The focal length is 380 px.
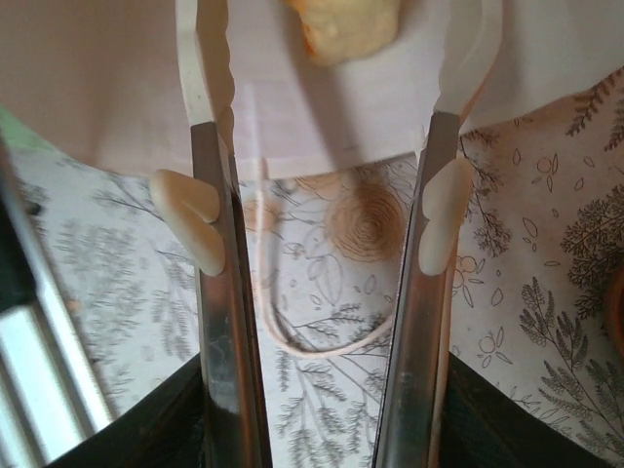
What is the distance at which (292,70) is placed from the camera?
19.6 centimetres

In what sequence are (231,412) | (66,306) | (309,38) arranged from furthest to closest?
(66,306)
(309,38)
(231,412)

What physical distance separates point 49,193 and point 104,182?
32mm

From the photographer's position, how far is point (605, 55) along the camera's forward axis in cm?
17.8

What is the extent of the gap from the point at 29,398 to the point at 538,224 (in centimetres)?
27.6

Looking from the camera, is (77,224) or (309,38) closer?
(309,38)

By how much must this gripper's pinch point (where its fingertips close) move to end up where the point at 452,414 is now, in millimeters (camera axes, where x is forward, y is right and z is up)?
(-36, 20, 4)

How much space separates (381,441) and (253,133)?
0.531 ft

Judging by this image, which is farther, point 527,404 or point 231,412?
point 527,404

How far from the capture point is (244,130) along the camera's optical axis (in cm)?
19.6

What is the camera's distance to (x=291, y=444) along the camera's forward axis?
192 millimetres

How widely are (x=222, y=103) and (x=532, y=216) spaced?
16.2cm

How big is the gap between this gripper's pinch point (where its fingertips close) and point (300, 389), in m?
0.107

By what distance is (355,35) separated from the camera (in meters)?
0.177

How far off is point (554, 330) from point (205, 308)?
182 millimetres

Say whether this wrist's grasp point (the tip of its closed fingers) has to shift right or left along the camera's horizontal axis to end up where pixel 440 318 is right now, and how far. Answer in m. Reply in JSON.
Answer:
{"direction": "right", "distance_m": 0.022}

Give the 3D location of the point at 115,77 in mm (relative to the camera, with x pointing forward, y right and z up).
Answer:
(193, -102, 82)

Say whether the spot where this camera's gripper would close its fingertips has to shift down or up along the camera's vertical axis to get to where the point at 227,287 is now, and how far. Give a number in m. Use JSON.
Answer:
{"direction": "up", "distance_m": 0.022}

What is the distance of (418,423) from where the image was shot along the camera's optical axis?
0.066 meters

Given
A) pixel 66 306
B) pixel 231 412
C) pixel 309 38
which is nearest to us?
pixel 231 412

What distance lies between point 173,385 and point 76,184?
0.576 feet

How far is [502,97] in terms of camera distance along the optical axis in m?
0.185

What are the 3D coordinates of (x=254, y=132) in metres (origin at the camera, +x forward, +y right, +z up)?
(0.196, -0.030, 0.054)

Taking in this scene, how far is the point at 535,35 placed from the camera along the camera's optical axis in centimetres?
17.7

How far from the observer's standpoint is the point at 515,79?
7.18 inches

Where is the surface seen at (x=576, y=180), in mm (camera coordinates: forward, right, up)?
(187, 131, 28)
